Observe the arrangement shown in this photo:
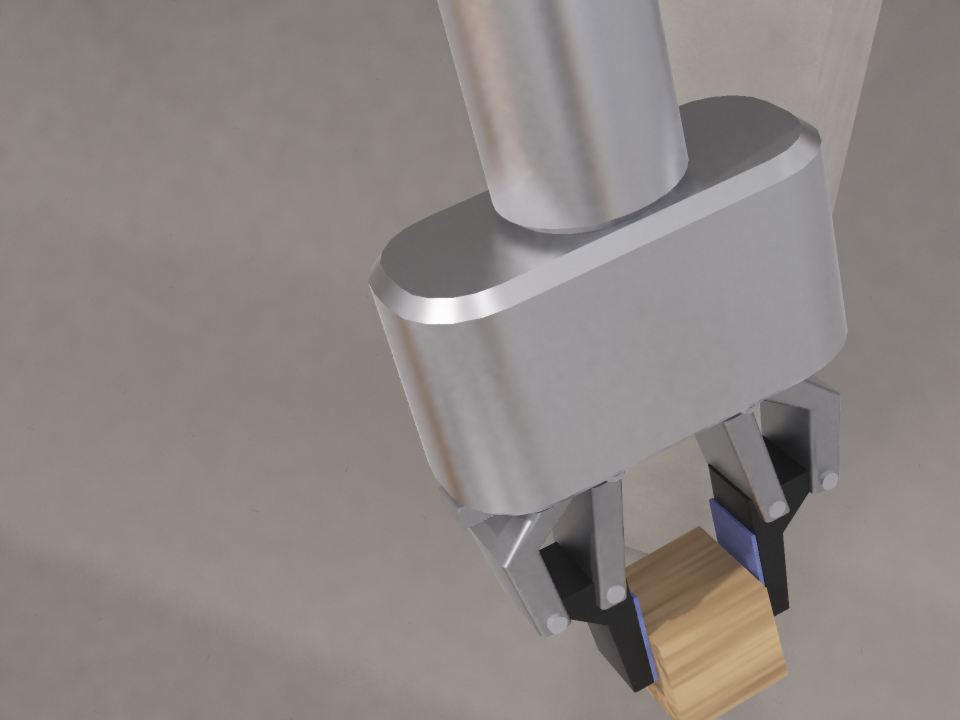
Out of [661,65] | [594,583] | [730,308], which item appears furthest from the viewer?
[594,583]

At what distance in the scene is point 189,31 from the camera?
8.270 feet

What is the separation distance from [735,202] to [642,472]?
1.31 metres

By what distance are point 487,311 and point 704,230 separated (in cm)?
4.7

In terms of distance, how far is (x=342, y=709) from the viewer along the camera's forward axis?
1.50 metres

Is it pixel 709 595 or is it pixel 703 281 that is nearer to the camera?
pixel 703 281

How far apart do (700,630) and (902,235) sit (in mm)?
1898

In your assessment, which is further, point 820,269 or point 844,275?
point 844,275

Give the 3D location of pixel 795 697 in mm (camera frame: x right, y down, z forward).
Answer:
(320, 342, 1531)

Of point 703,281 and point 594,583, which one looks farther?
point 594,583

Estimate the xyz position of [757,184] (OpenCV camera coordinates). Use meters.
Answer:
(0.055, -0.035, 0.299)

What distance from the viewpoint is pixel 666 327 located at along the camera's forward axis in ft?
0.99

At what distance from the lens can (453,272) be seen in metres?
0.29

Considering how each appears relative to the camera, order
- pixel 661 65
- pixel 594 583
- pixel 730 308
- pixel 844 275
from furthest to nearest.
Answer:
pixel 844 275 > pixel 594 583 > pixel 730 308 > pixel 661 65

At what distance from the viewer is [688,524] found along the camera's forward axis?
1.61 meters

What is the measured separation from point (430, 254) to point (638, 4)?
6.5 cm

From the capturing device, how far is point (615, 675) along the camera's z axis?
1543 mm

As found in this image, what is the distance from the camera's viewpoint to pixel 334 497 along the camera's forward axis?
1.72 m

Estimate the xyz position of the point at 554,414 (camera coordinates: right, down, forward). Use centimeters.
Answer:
(1.5, 1.1, 30.0)

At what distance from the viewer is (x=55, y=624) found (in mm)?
1564

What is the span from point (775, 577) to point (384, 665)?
1215 mm

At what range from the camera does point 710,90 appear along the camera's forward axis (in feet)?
4.24
